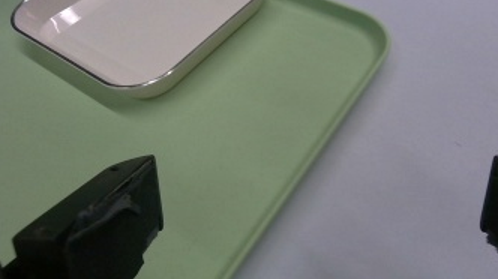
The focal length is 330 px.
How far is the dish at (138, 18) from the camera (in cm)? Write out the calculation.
Physical size ≈ 15.0 cm
Edge pixels: (20, 33), (231, 33)
Size in the image = 231 - 20 = 211 px
Distance from the camera = focal length · physical size / size in the image = 330 · 15.0 / 211 = 23.5 cm
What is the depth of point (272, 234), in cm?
16.4
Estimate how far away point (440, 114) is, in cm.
20.2
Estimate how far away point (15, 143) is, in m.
0.20
